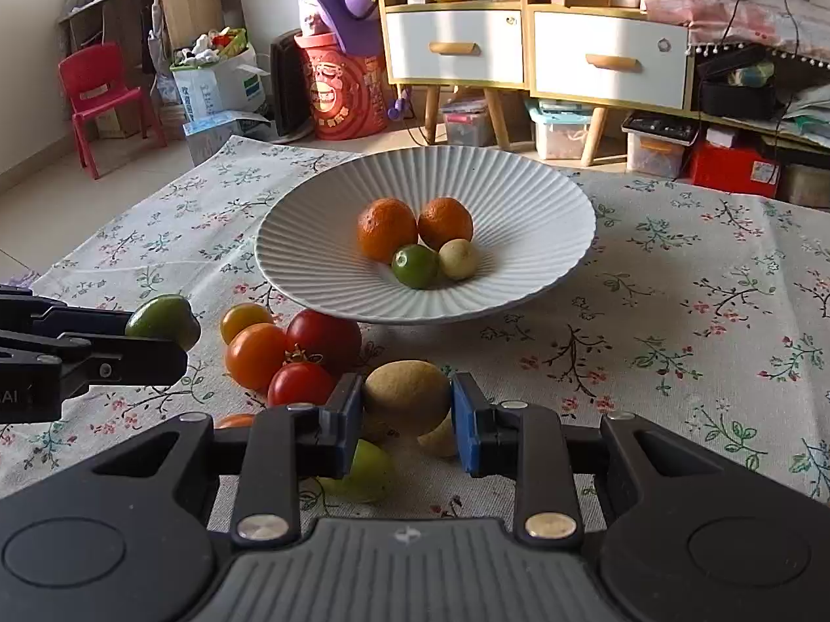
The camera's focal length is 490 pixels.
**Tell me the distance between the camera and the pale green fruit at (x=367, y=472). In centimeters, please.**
It's about 18 centimetres away.

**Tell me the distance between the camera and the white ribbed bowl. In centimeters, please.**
It's about 31 centimetres away.

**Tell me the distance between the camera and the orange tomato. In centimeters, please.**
It's about 24 centimetres away.

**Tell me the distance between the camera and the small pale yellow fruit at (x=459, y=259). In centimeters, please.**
It's about 28 centimetres away.

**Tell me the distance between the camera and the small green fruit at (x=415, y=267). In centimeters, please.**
It's about 28 centimetres away.

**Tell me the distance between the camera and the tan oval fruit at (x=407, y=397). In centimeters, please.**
It's about 13 centimetres away.

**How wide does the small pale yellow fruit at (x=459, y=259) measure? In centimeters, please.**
It measures about 2 centimetres.

